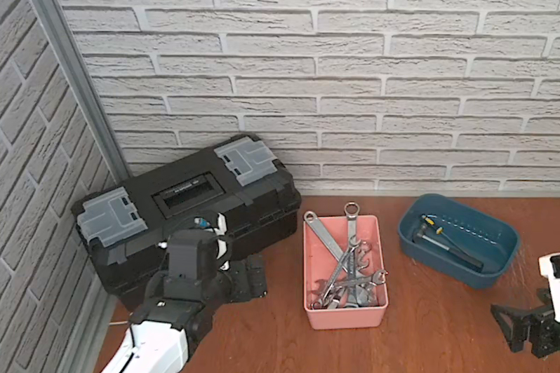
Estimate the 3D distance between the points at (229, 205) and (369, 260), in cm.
31.8
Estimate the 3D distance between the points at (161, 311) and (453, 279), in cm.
64.1
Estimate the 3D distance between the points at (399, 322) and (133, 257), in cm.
51.8
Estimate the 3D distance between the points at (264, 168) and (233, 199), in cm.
9.6
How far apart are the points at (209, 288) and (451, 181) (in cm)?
74.0
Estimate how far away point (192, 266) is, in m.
0.644
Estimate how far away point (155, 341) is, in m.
0.559
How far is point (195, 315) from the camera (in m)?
0.608
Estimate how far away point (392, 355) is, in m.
0.971
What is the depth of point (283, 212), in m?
1.046
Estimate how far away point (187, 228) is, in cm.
94.5
